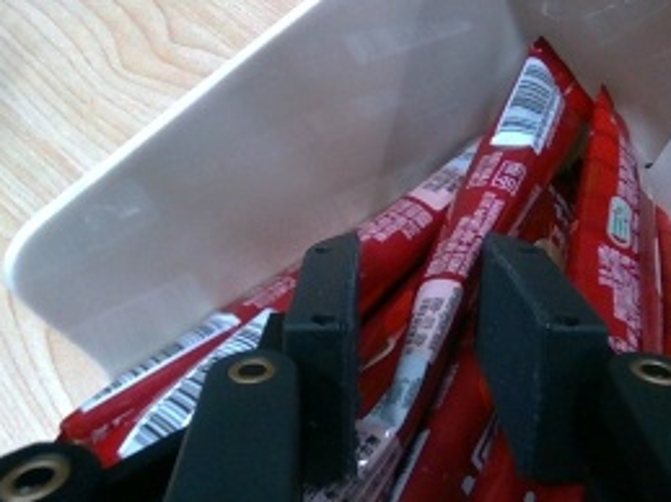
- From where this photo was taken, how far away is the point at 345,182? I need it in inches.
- Around 4.6 inches.
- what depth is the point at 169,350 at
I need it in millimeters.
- I'd estimate 93 millimeters.
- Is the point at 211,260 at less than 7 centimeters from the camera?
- no
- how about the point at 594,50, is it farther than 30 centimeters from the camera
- no
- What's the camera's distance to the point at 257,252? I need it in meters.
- I'd say 0.106 meters.
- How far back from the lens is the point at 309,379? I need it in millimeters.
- Looks like 72 millimeters.
